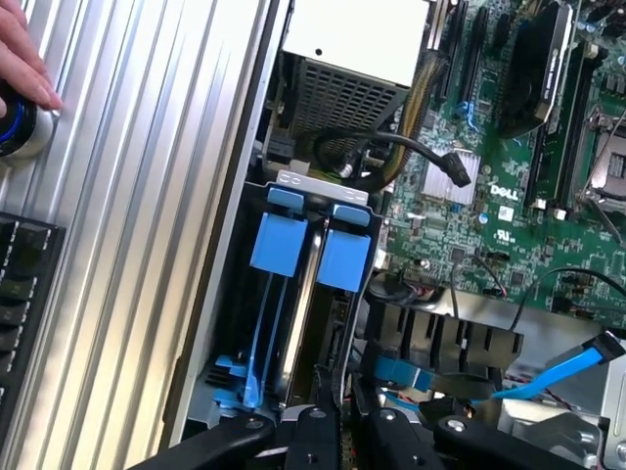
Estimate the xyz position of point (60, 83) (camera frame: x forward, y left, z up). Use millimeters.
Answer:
(325, 215, 133)

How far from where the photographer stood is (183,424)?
160mm

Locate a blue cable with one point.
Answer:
[578, 364]

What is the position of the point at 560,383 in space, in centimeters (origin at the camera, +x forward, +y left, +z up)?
(29.0, -19.0, -11.0)

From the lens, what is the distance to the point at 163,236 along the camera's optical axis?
331mm

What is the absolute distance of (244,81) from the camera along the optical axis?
345 mm

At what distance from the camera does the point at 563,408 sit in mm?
249

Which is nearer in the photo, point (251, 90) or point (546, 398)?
point (251, 90)

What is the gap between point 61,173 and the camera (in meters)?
0.322

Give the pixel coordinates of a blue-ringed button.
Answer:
[13, 128]

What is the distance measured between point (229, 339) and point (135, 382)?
15.6 centimetres

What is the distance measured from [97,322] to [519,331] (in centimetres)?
37.2

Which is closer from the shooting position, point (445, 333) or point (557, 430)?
point (557, 430)

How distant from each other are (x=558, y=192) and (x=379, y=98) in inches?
9.21

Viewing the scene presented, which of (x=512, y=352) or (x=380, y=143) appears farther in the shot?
(x=380, y=143)

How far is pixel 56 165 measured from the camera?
1.056 feet

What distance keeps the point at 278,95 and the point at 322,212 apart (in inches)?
2.51

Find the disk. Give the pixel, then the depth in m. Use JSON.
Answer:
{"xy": [303, 318], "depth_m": 0.186}

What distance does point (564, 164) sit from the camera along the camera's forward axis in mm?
339

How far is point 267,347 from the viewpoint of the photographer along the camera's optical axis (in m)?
0.203
